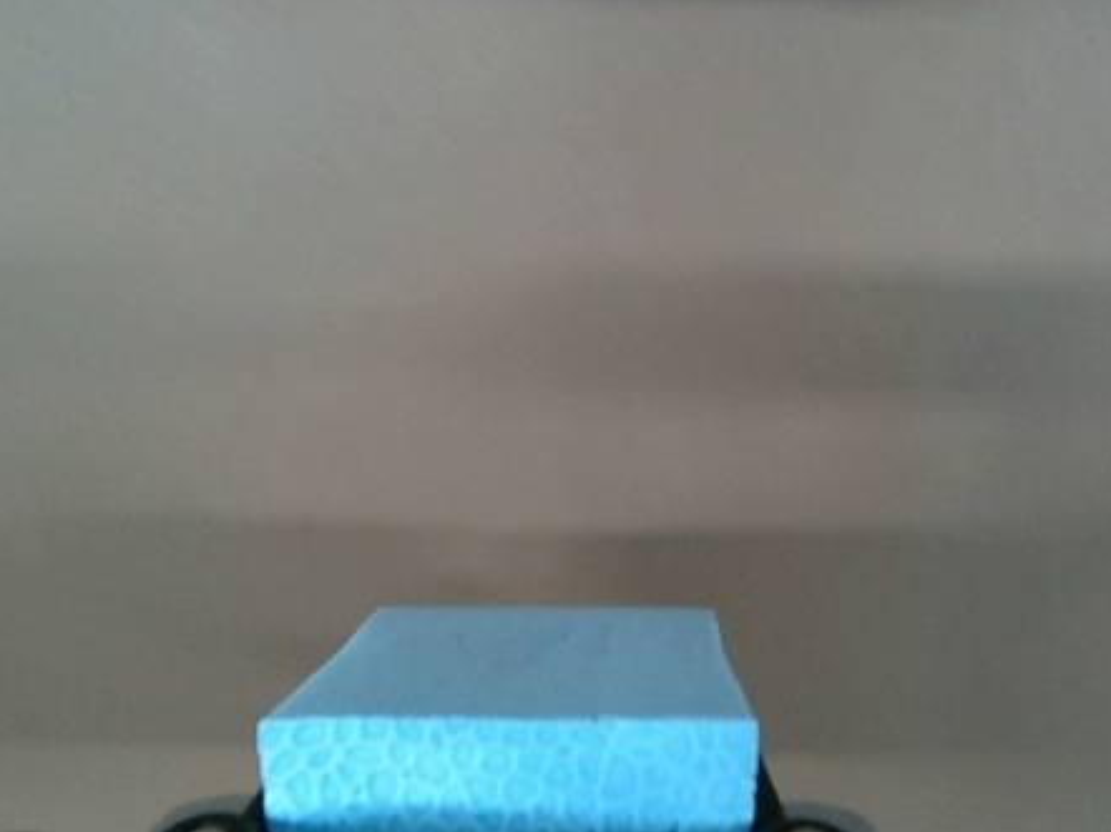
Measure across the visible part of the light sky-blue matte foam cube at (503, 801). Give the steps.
Actual size ≈ 6.2 cm
Edges: (265, 801), (752, 801)
Apparent size = 752 − 265 = 487 px
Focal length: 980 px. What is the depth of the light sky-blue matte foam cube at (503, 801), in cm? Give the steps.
Distance = focal length × actual size / apparent size = 980 × 6.2 / 487 = 12.5 cm
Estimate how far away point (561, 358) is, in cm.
23.7
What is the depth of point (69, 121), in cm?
22.3
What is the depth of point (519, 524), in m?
0.25
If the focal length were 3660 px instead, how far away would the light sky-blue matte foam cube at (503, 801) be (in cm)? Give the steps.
Distance = focal length × actual size / apparent size = 3660 × 6.2 / 487 = 46.6 cm
